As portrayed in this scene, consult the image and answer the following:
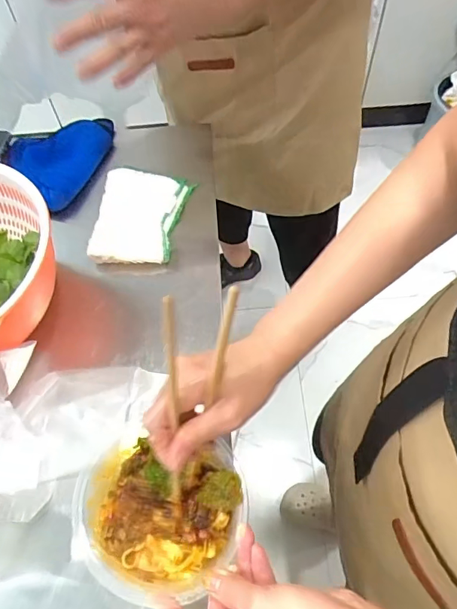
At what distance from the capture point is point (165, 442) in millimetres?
340

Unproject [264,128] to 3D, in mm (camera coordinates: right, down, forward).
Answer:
(59, -292, 758)

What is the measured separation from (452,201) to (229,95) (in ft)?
1.57

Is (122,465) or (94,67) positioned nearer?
(122,465)

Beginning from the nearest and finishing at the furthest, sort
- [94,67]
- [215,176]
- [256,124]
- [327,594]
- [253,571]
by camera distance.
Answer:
[327,594] < [253,571] < [94,67] < [256,124] < [215,176]

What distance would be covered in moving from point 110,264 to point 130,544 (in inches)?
13.42

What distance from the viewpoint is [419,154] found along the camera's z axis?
358mm

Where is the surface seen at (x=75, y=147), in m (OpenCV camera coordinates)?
(-0.233, -0.239, 0.698)

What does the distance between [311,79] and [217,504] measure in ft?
2.02

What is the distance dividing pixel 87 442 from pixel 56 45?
41.0cm

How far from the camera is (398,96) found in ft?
5.85

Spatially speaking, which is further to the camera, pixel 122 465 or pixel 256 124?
pixel 256 124

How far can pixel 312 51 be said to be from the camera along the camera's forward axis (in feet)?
2.13

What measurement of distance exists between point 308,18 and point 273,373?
0.48 metres

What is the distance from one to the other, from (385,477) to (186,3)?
1.641ft

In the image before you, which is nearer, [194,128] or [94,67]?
[94,67]

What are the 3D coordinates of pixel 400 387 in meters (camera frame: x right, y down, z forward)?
(0.137, 0.066, 0.364)

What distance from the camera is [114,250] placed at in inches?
23.29

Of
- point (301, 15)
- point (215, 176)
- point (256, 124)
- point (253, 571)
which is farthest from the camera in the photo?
point (215, 176)

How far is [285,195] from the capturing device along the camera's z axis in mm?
887

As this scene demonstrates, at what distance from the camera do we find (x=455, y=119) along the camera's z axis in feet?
1.09

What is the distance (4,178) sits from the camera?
0.55m

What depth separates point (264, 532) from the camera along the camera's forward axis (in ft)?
3.86
